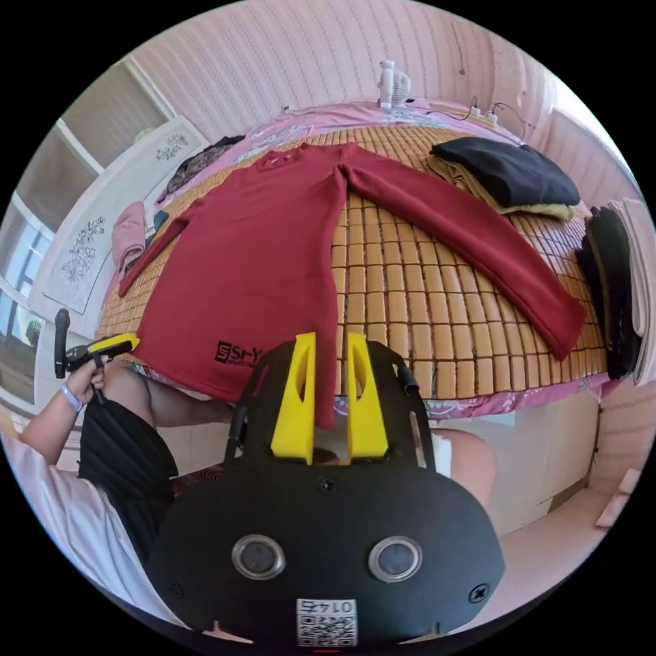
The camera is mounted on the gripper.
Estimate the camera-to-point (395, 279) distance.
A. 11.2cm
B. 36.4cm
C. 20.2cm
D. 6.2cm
C. 20.2cm

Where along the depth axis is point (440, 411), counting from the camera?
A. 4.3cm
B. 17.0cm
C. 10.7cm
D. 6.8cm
B. 17.0cm

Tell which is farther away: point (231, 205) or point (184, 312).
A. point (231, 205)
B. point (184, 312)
A. point (231, 205)

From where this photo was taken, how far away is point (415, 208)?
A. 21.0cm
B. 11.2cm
A. 21.0cm

